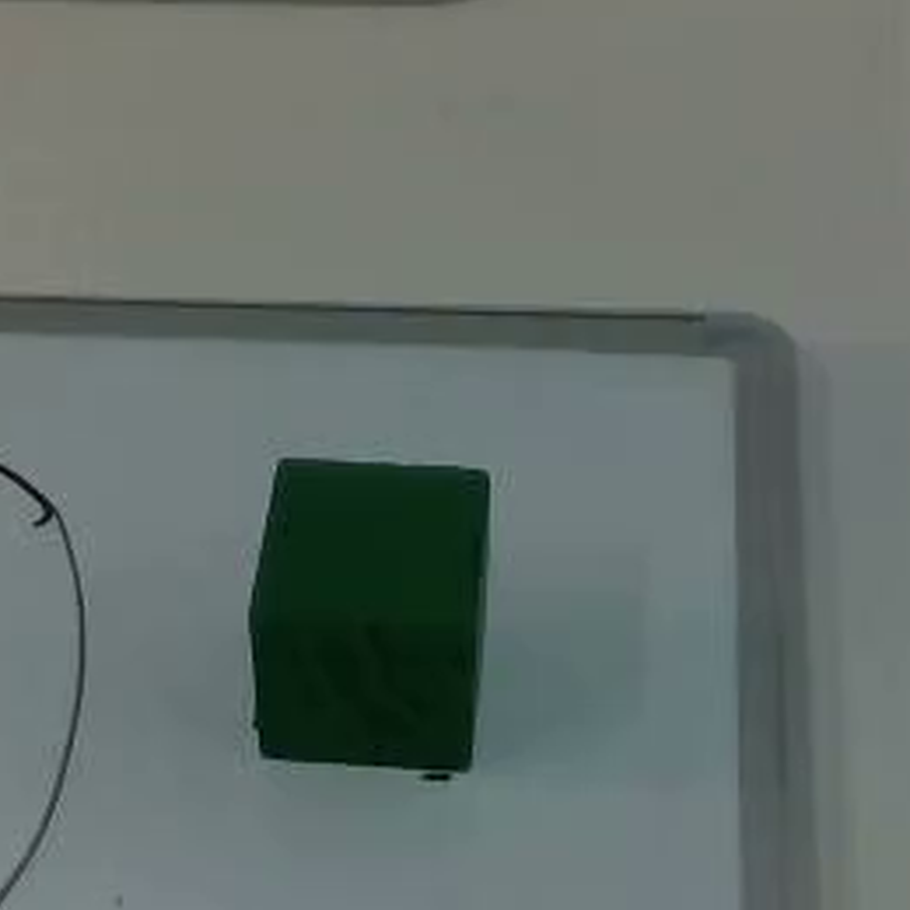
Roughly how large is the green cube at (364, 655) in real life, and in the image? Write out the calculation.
Actual span ~ 6.8 cm
Endpoints: (359, 764), (375, 464)
Span in pixels = sqrt((375 - 359)**2 + (764 - 464)**2) = 300 px
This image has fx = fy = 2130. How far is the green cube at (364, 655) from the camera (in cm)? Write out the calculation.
Distance = focal length * actual span / span in pixels = 2130 * 6.8 / 300 = 48.3 cm
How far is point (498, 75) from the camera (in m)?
0.677
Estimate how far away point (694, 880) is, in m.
0.464
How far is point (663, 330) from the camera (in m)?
0.586
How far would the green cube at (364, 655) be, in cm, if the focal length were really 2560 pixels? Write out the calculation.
Distance = focal length * actual span / span in pixels = 2560 * 6.8 / 300 = 58.0 cm
